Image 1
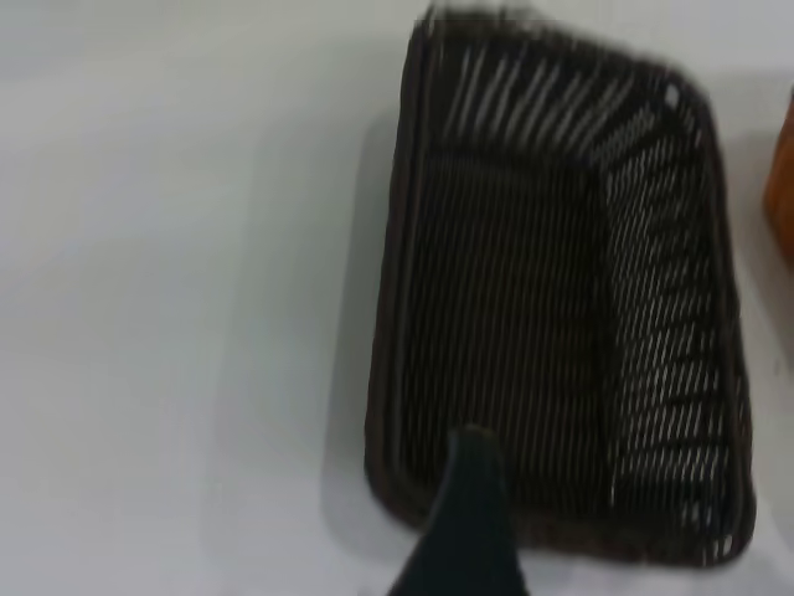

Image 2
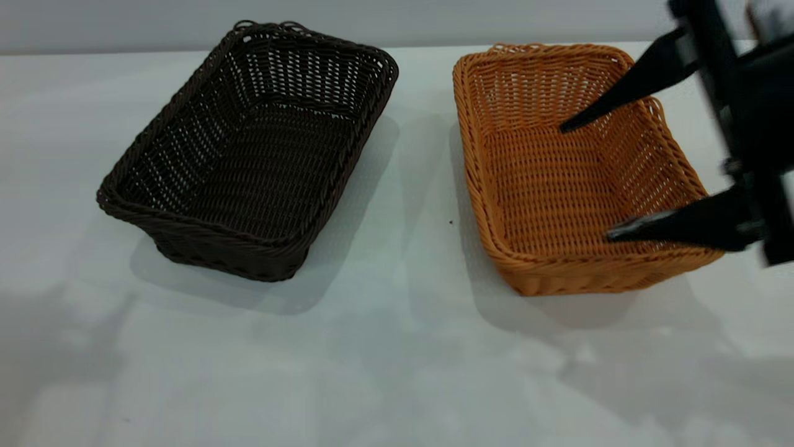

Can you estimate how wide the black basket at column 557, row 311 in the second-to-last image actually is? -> Roughly 19.9 centimeters
